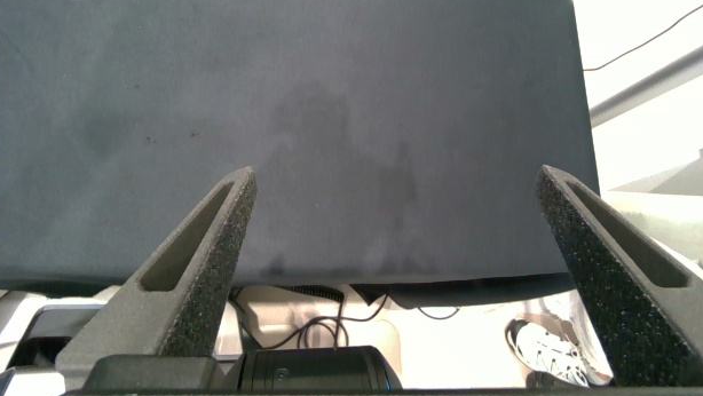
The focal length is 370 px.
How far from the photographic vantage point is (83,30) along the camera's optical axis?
0.30 metres

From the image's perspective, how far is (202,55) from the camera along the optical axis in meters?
0.31

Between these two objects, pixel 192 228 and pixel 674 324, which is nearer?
pixel 674 324

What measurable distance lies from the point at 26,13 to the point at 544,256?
0.47m

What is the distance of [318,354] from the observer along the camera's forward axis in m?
0.19

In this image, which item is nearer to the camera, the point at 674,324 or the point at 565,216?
the point at 674,324

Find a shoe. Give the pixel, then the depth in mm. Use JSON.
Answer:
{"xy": [550, 346], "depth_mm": 1064}

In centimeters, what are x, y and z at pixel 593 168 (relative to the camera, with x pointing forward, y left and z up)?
(35.0, -23.4, 2.8)

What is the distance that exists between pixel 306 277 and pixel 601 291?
225 mm

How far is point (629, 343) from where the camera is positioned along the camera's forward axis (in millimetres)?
78

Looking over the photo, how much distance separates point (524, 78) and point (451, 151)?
0.374 ft

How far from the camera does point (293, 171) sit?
11.93 inches

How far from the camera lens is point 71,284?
0.884 ft

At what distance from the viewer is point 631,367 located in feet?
0.26

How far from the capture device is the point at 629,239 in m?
0.09

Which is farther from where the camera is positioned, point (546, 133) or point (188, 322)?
point (546, 133)

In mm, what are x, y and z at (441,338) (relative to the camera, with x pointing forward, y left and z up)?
(1083, -263, -411)

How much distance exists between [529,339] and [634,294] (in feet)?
3.85
